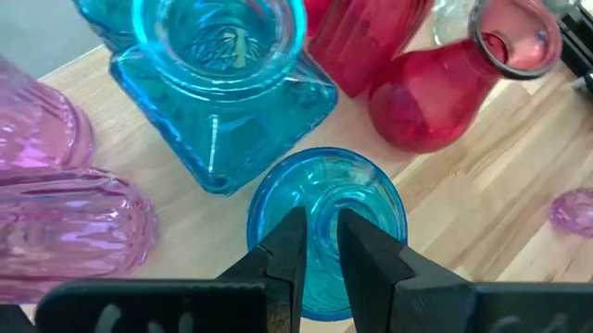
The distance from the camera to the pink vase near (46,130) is 15.6 centimetres.
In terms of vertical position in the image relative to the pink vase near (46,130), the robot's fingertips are further down.
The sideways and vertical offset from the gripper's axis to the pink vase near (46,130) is 14.3 centimetres to the left and 2.1 centimetres up.
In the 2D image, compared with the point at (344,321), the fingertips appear higher.
